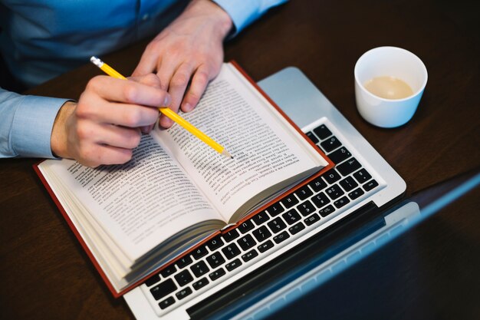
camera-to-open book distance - 0.813 meters
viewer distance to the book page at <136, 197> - 0.795 meters
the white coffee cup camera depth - 0.884 meters
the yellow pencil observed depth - 0.809 meters
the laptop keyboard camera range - 0.815 meters
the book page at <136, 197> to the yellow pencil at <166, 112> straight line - 0.096 meters
